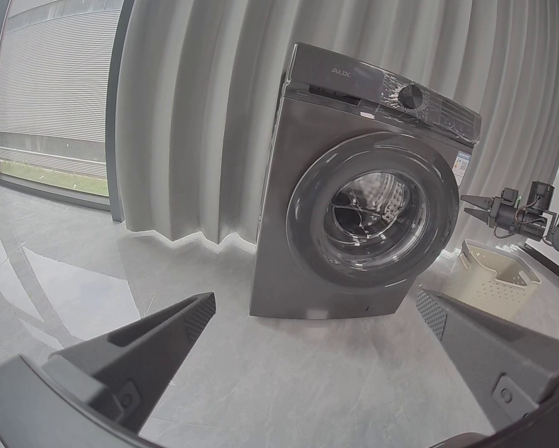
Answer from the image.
distance from camera to the surface at (355, 346) - 70 centimetres.
lens-to-surface at (224, 231) distance - 106 centimetres.
camera range to the surface at (436, 15) - 51 centimetres.
the surface at (209, 1) to the surface at (334, 118) dist - 70 centimetres.
range the surface at (175, 82) to the surface at (143, 19) - 31 centimetres.
farther item, the surface at (143, 19) vs the surface at (334, 118) - The surface at (143, 19).
straight-line distance the surface at (224, 231) to the surface at (355, 346) - 75 centimetres.
